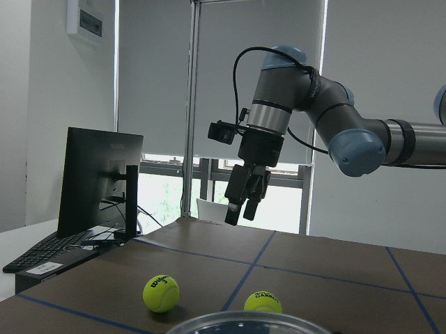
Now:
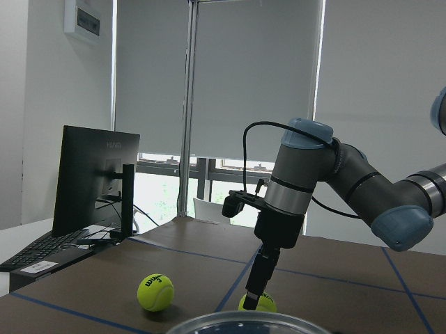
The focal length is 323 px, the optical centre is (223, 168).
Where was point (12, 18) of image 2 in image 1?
[15, 20]
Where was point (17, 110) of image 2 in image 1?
[20, 112]
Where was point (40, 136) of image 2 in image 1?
[44, 138]
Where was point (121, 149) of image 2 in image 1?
[125, 150]
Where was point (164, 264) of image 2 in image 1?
[168, 265]
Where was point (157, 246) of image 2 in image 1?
[162, 247]
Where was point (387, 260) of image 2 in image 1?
[392, 260]
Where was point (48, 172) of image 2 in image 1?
[51, 173]
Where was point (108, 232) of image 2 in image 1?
[112, 233]
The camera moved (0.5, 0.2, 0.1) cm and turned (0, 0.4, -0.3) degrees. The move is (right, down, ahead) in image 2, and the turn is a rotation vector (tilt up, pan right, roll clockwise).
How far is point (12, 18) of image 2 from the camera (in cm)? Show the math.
In image 1: (15, 20)
Lens distortion: small
With the camera's turn undone = (15, 20) rotated by (0, -0.4, 0.3) degrees = (13, 18)
Shift in x = 13 - 12 = 1 px, too small to triangulate
Depth ≈ 201.6 cm
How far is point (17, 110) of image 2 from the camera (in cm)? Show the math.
In image 1: (20, 112)
Lens distortion: small
With the camera's turn undone = (20, 112) rotated by (0, -0.4, 0.3) degrees = (17, 111)
Shift in y = 111 - 110 = 1 px, too small to triangulate
Depth ≈ 204.4 cm
